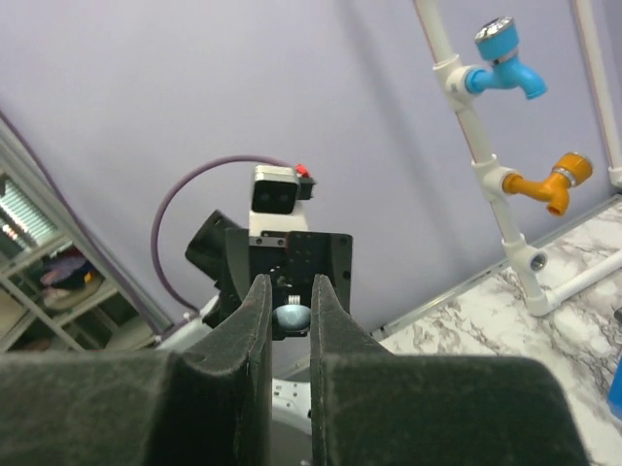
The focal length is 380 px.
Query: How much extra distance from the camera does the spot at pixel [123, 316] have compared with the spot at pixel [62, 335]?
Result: Approximately 34.3 centimeters.
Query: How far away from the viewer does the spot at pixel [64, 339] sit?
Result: Depth: 226.4 centimeters.
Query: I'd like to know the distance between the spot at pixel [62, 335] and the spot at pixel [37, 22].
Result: Looks like 219.9 centimeters.
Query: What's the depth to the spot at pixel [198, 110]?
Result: I'd estimate 65.5 centimeters.
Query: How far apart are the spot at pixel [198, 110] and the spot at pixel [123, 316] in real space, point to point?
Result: approx 236.1 centimeters
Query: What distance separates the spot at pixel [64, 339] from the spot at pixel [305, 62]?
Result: ~237.7 centimeters
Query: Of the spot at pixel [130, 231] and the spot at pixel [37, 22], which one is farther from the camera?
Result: My answer is the spot at pixel [130, 231].
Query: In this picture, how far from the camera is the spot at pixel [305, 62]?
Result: It's roughly 65.4 centimeters from the lens.
